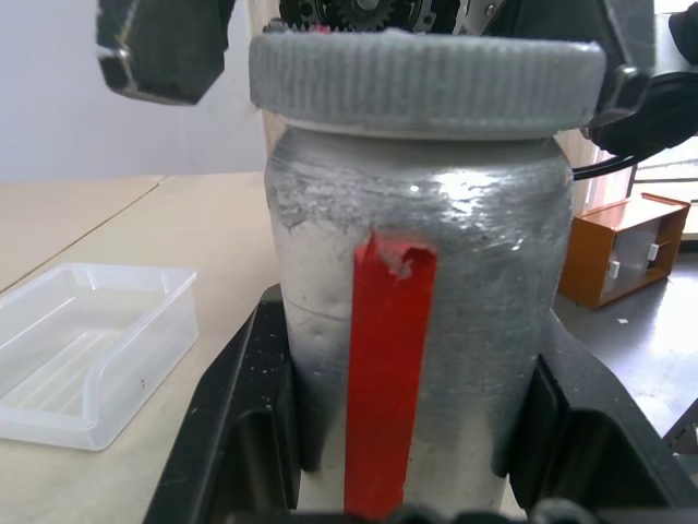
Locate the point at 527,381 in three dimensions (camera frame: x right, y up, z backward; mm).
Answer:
(27, -18, -65)

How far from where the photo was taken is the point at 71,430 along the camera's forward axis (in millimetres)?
204

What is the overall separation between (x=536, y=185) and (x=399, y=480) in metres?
0.05

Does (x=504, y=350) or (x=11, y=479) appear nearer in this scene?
(x=504, y=350)

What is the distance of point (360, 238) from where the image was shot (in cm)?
5.6

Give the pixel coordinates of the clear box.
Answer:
(83, 367)

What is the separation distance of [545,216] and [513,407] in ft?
0.10

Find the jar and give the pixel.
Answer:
(420, 317)

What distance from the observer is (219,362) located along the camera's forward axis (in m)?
0.07

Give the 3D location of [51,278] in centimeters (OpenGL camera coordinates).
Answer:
(-20.2, -1.0, -28.5)

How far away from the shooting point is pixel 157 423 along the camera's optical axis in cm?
22.2

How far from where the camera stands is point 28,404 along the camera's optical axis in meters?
0.23

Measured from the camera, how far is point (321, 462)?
0.07 m

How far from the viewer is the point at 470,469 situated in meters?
0.07

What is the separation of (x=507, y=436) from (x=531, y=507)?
12mm

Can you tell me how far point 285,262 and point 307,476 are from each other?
0.04m

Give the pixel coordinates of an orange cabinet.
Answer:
[621, 246]

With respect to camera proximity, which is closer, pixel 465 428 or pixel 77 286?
pixel 465 428

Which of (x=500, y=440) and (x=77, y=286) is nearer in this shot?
(x=500, y=440)

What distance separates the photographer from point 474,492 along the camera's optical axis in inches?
2.80
